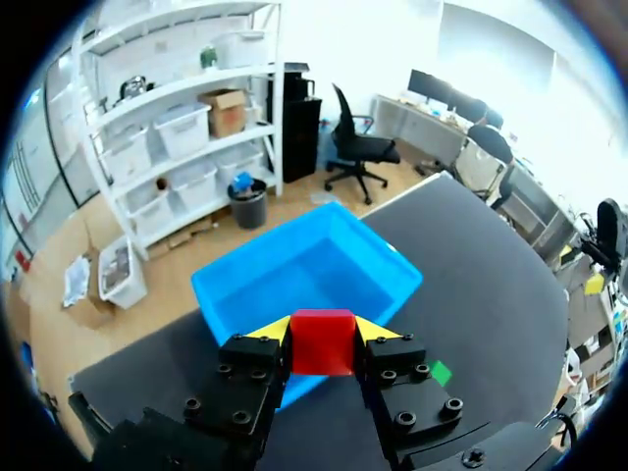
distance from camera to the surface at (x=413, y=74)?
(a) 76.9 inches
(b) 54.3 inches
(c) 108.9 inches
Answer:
(a)
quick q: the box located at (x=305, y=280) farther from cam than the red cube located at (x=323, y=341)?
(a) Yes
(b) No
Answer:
(a)
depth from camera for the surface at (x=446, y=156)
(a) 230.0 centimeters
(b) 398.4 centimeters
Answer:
(a)
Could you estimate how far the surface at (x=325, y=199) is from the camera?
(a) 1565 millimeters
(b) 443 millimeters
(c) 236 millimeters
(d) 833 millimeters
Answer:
(a)
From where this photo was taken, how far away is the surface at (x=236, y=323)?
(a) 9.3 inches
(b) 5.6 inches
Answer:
(a)
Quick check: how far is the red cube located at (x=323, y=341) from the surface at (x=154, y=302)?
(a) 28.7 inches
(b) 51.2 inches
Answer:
(b)
